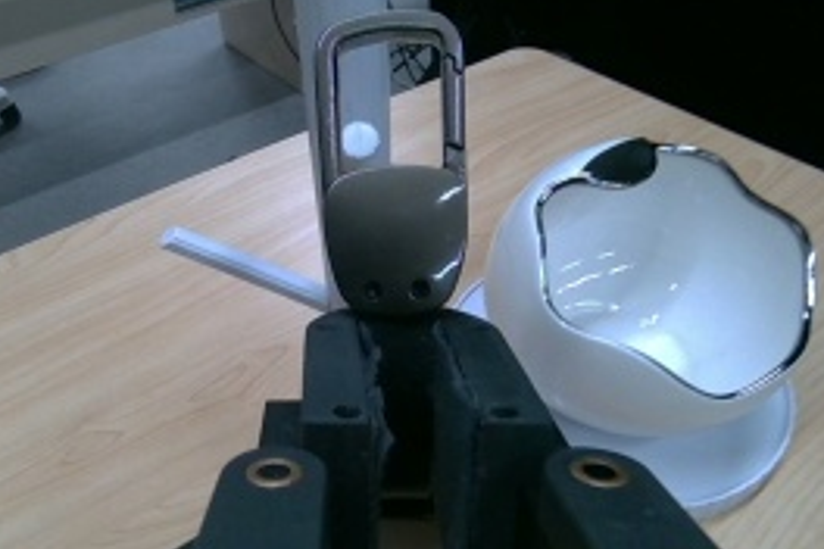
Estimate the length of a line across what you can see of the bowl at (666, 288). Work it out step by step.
True size ≈ 12.0 cm
Edge pixels: (526, 193), (770, 393)
Apparent size = √((770 - 526)² + (393 - 193)²) = 315 px
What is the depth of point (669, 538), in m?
0.062
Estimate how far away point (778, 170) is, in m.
0.467
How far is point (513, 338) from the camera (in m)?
0.282
